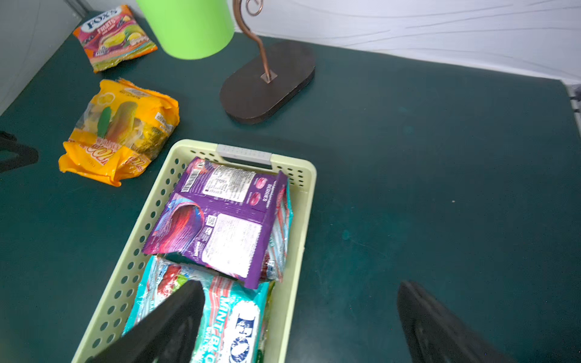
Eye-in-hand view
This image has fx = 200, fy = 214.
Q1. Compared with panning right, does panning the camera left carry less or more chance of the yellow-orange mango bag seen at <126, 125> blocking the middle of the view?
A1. more

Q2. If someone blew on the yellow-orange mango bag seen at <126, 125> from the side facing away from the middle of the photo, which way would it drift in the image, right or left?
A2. right

